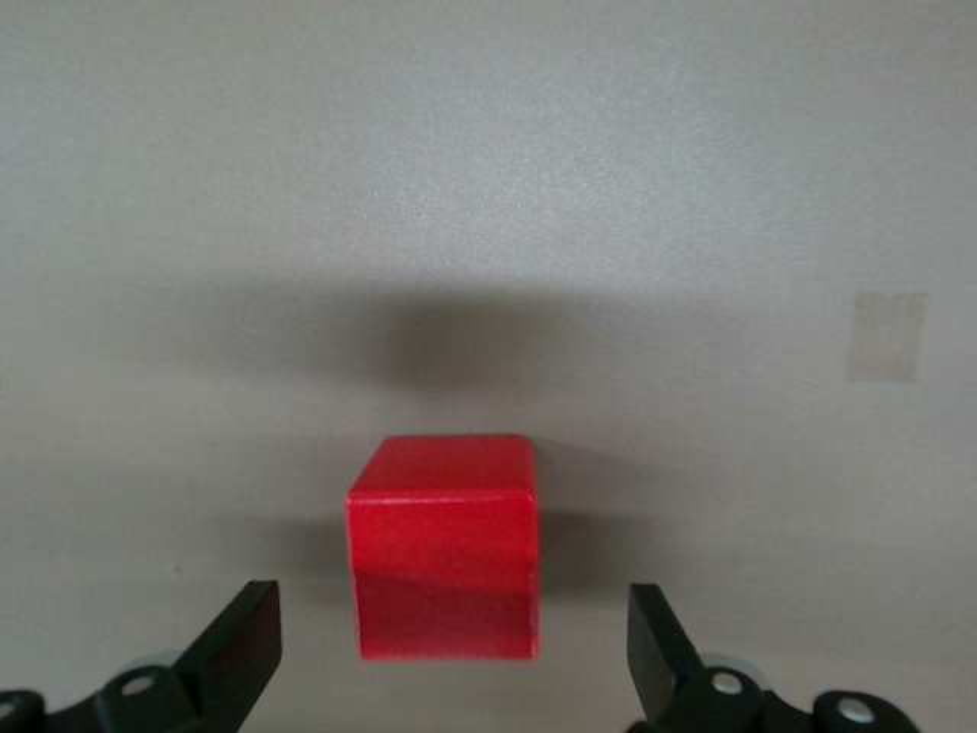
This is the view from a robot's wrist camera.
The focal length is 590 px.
[INFO] vertical aim offset for the block near (444, 545), gripper frame: 19 millimetres up
[INFO] the block near (444, 545) observed depth: 151 millimetres
